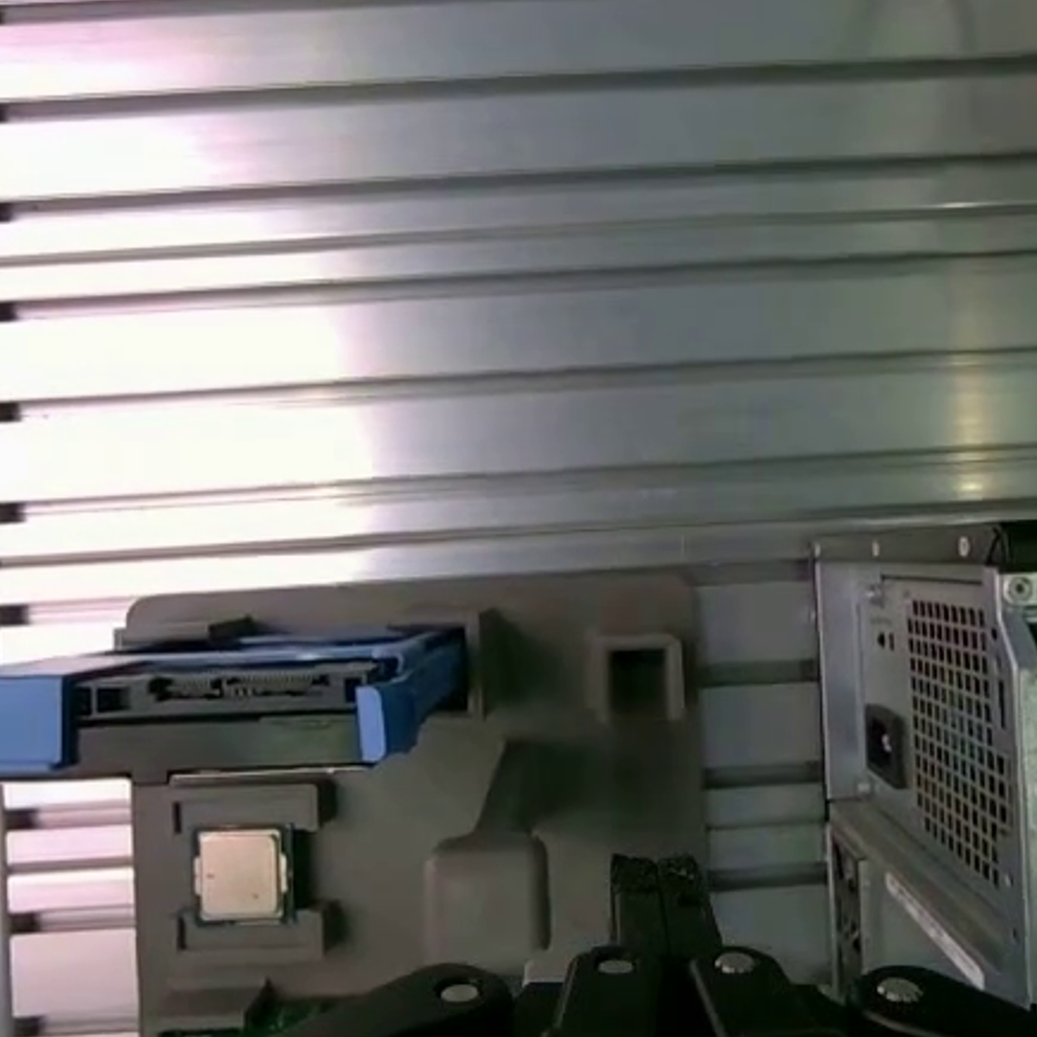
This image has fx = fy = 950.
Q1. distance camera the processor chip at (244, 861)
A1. Roughly 34cm.

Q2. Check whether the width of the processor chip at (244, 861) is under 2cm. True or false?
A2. False.

